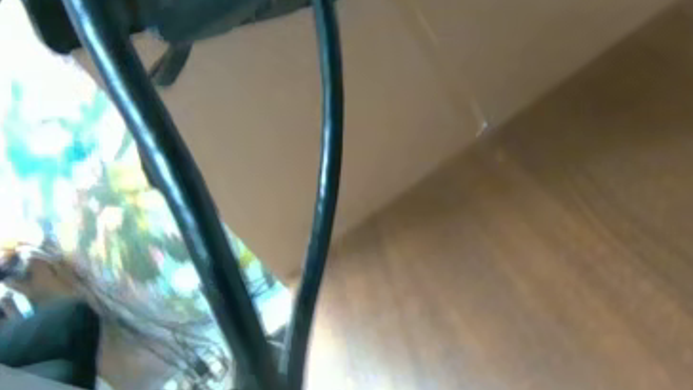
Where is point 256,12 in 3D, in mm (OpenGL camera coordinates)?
(-25, 52, -180)

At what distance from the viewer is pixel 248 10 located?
16.6 centimetres

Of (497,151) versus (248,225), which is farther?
(248,225)

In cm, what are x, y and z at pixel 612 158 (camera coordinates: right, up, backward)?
(32.1, 4.4, -71.2)

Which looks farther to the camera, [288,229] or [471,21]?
[288,229]

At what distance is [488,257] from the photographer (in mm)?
713

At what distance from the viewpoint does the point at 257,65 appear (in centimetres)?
87.0

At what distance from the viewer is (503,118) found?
943 mm

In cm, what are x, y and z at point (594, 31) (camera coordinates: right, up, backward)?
(38.2, 25.2, -90.7)

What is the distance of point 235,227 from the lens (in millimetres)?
955

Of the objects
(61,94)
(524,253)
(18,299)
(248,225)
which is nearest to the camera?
(524,253)

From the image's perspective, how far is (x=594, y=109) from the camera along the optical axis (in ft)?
2.690

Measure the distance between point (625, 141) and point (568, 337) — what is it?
0.969 ft

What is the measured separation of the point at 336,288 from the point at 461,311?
0.248 m

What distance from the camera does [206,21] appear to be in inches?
6.76

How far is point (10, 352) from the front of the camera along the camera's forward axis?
170.1 cm

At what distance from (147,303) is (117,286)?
0.448 ft

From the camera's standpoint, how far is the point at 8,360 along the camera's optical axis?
5.549 ft

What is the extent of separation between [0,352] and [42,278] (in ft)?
1.949

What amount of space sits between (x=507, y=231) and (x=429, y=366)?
19.7cm

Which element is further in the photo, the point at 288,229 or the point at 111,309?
the point at 111,309

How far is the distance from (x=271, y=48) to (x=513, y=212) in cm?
39.5

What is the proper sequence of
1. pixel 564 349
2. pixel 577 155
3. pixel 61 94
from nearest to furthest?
pixel 564 349 < pixel 577 155 < pixel 61 94
